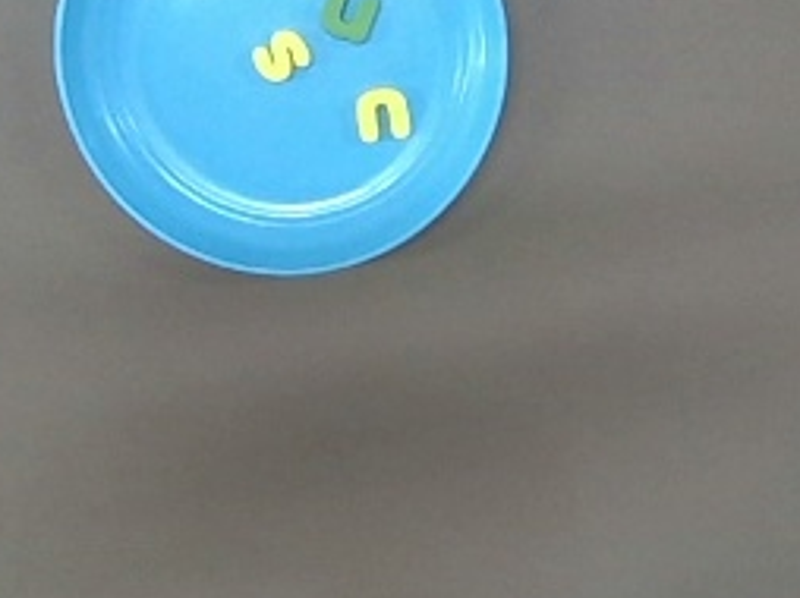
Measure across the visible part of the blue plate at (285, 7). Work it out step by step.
Physical size ≈ 19.5 cm
Opposite edges: (58, 48), (505, 48)
Apparent size = 505 − 58 = 447 px
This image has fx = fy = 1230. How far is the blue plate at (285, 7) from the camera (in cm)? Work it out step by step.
Distance from the camera = focal length × physical size / apparent size = 1230 × 19.5 / 447 = 53.7 cm
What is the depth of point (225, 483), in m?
0.60
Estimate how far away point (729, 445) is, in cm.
60.0
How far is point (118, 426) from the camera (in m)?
0.59
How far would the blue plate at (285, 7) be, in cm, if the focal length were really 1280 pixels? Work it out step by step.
Distance from the camera = focal length × physical size / apparent size = 1280 × 19.5 / 447 = 55.8 cm
